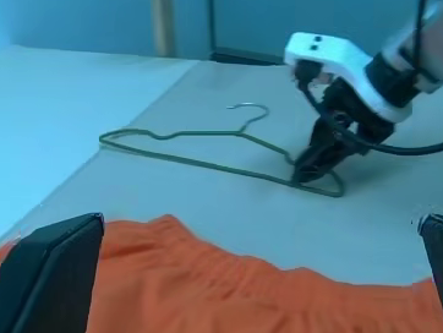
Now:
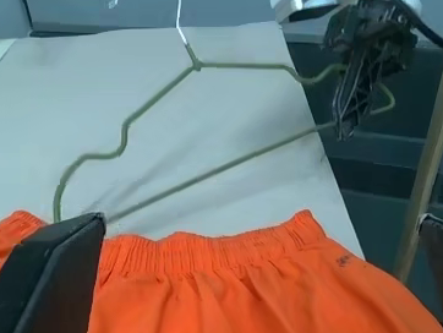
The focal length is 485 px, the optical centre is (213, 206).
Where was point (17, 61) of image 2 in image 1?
[195, 81]
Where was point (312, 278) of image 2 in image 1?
out of view
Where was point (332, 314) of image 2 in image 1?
out of view
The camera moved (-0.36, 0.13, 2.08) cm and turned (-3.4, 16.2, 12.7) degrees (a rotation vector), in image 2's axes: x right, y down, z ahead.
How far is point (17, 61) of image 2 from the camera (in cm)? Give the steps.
In image 1: (195, 81)
Lens distortion: small
Without the rotation = (195, 81) rotated by (3.4, -16.2, -12.7) degrees = (18, 65)
Shift in y = 65 − 61 = 4 px, too small to triangulate
Estimated depth ≈ 64.2 cm
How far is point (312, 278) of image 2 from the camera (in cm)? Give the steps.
In image 1: out of view, so can't triangulate
Estimated depth ≈ 28.6 cm
